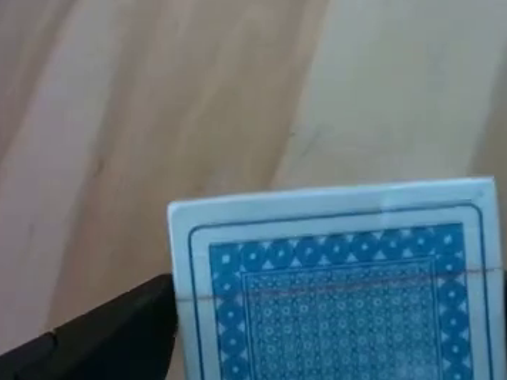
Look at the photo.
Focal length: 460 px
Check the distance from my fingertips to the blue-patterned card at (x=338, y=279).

1.9 cm.

